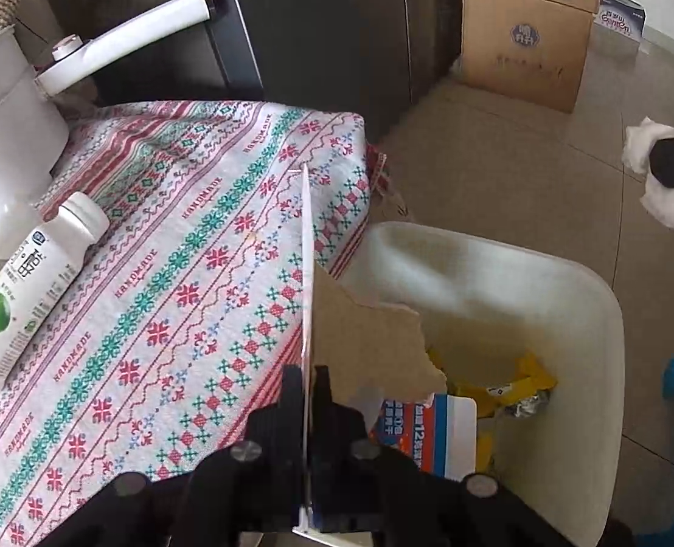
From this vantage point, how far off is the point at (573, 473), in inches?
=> About 7.8in
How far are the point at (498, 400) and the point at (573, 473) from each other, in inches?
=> About 4.3in
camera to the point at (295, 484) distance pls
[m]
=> About 0.074m
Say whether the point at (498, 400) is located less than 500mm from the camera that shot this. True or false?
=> True
